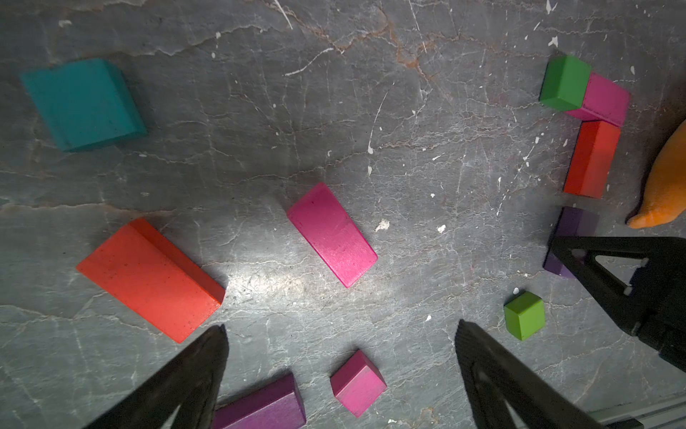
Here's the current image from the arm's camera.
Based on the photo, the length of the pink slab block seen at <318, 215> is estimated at 6.1 cm.
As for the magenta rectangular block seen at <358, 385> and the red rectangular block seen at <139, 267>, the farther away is the magenta rectangular block.
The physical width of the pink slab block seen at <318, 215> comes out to 2.8 cm.
